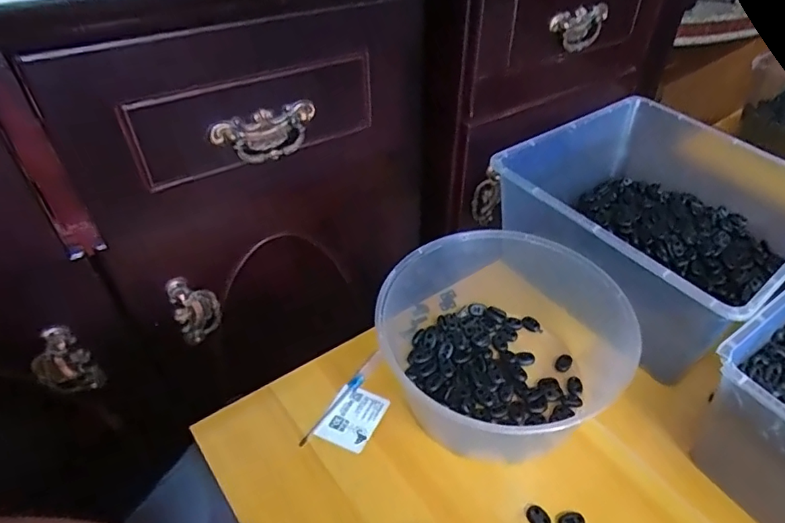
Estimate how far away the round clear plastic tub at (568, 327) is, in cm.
52.6
